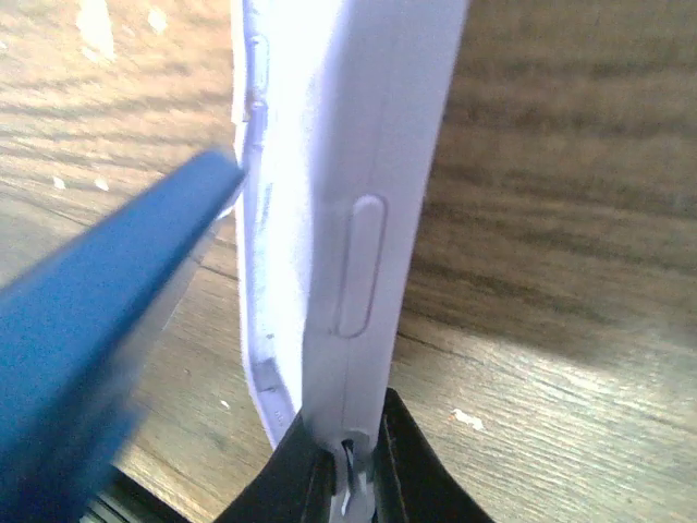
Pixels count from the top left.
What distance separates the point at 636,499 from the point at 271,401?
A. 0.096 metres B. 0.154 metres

A. 0.096 metres

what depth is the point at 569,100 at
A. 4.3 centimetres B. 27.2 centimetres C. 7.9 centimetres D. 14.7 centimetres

C. 7.9 centimetres

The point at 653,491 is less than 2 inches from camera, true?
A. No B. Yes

A. No

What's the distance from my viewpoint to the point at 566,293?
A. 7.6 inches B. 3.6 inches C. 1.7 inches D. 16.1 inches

B. 3.6 inches

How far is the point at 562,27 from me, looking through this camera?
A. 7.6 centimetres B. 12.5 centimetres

A. 7.6 centimetres

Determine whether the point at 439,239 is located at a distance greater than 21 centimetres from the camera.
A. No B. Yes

A. No

